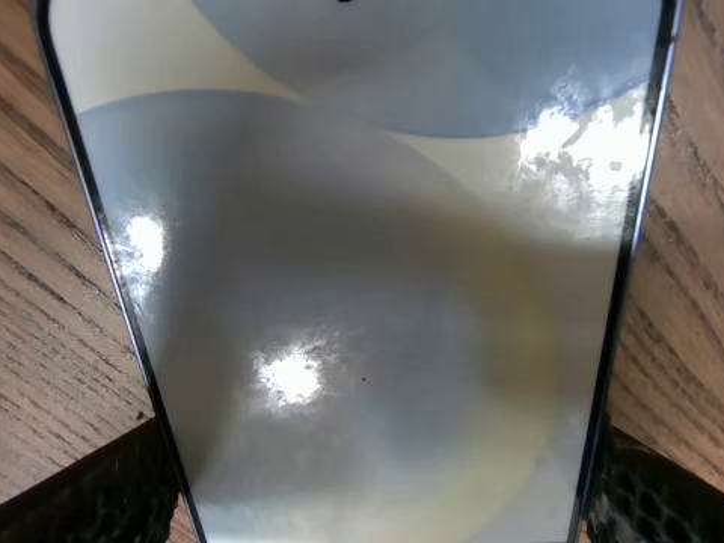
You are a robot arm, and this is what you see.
Measured in 3D, the distance from the point at (604, 448) to the point at (337, 501) is 2 inches.
The point at (337, 501) appears at a camera distance of 4 inches.
In this photo, of the point at (261, 32) and the point at (720, 444), the more distant one is the point at (720, 444).
